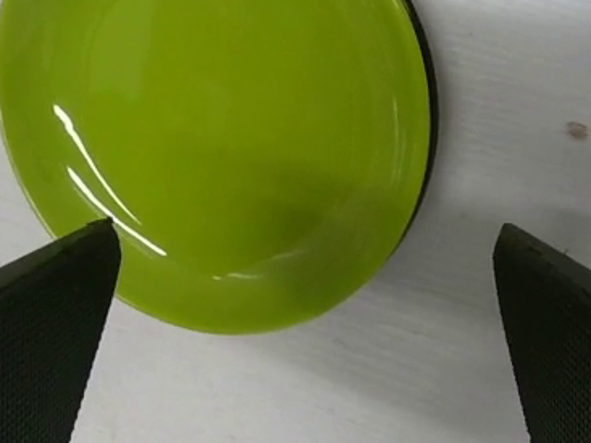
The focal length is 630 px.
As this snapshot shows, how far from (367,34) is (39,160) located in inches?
5.09

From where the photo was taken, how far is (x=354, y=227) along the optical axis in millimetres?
206

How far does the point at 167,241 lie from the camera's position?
237mm

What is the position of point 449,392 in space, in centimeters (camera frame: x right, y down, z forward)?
(5.5, 6.0, 22.8)

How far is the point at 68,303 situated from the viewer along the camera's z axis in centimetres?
12.6

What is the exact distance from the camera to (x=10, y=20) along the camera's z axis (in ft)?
0.709

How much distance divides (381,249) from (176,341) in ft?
0.362

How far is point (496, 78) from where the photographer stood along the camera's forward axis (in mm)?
187

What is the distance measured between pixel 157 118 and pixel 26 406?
13.2 centimetres

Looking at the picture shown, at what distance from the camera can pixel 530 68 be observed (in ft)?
0.600

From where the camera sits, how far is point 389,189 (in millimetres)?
195

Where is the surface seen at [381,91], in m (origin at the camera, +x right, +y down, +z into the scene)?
(0.026, -0.040, 0.190)

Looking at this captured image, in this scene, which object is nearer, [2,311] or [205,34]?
[2,311]

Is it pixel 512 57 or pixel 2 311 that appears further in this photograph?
pixel 512 57

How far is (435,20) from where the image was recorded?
188mm

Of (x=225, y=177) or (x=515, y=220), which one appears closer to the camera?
(x=515, y=220)

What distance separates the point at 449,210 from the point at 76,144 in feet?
0.449

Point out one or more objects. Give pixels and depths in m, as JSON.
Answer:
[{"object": "lime green plate", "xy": [210, 88], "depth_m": 0.214}]
